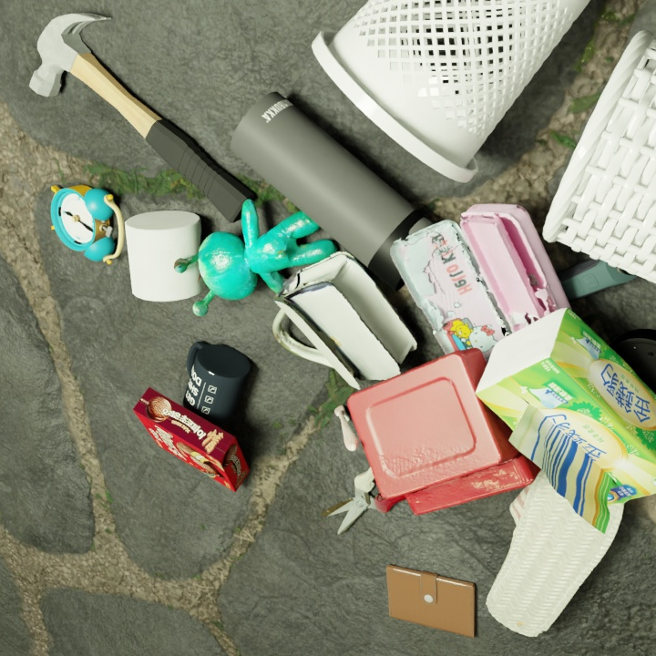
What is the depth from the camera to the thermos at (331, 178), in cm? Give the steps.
Edge pixels: (232, 134), (400, 276)
Actual size across the line of sight ≈ 24.0 cm
Apparent size = sqrt((400 - 232)^2 + (276 - 134)^2) = 220 px
Focal length ≈ 840 px
Depth = focal length * actual size / apparent size = 840 * 24.0 / 220 = 91.6 cm
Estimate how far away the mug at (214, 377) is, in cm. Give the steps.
Edge pixels: (225, 344), (198, 413)
Actual size across the line of sight ≈ 9.8 cm
Apparent size = sqrt((225 - 198)^2 + (413 - 344)^2) = 74 px
Depth = focal length * actual size / apparent size = 840 * 9.8 / 74 = 111.2 cm
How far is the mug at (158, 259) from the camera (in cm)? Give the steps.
Edge pixels: (165, 210), (165, 302)
Actual size across the line of sight ≈ 11.5 cm
Apparent size = 302 - 210 = 92 px
Depth = focal length * actual size / apparent size = 840 * 11.5 / 92 = 105.0 cm
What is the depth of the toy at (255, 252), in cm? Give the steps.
Edge pixels: (192, 310), (315, 222)
Actual size across the line of sight ≈ 17.9 cm
Apparent size = sqrt((315 - 192)^2 + (310 - 222)^2) = 151 px
Depth = focal length * actual size / apparent size = 840 * 17.9 / 151 = 99.6 cm
